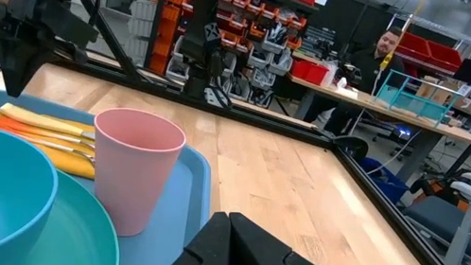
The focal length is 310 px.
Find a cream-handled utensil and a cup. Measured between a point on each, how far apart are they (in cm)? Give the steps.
Cream-handled utensil: at (10, 110), depth ≈ 39.4 cm
Cup: at (126, 132), depth ≈ 30.1 cm
Gap in the image plane ≈ 17.7 cm
Depth gap = 39.4 - 30.1 = 9.3 cm
Distance = sqrt(gap in the image plane^2 + depth gap^2) = sqrt(17.7^2 + 9.3^2) = 20.0 cm
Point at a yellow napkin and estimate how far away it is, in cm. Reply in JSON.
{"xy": [69, 162], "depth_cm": 35.4}
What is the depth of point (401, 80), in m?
2.405
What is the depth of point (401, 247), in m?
0.464
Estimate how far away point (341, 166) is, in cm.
68.9
